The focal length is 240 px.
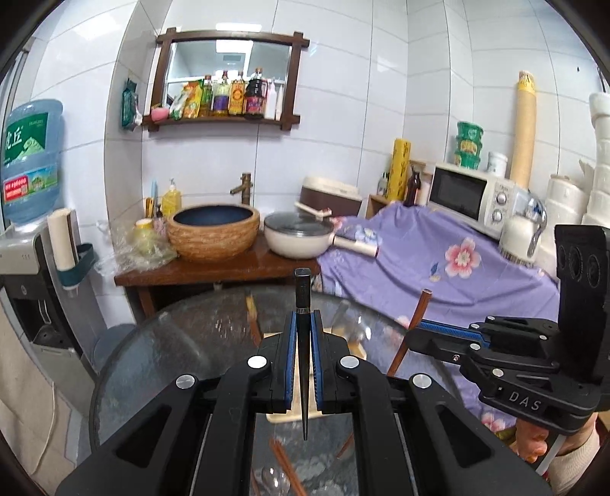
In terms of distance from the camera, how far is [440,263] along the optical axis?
0.84m

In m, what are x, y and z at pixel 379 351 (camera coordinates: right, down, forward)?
(0.176, 0.225, 0.505)

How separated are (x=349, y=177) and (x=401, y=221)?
411 mm

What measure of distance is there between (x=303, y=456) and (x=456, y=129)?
1.45 m

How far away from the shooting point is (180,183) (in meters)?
1.00

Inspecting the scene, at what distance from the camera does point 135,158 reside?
0.79 metres

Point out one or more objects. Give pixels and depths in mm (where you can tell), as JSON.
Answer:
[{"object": "black chopstick", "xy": [304, 343], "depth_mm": 117}, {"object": "white pan", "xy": [297, 237], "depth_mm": 830}, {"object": "round glass counter", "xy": [183, 343]}, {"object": "purple floral cloth", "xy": [439, 267], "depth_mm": 840}, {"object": "basin", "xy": [214, 229], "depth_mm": 733}]

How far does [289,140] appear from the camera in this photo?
1089 millimetres

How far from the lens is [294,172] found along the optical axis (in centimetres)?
117.2

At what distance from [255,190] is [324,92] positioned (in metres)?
0.65

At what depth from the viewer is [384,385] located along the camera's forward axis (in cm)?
6.5

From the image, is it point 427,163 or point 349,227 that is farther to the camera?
point 427,163

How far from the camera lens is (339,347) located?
3.57 inches

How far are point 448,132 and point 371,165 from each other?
1.706 ft

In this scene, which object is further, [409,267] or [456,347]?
[409,267]

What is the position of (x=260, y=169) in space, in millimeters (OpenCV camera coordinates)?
(-223, -439, 1107)

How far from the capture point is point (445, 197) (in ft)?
3.09

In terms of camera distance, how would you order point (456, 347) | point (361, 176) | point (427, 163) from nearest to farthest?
point (456, 347) < point (427, 163) < point (361, 176)
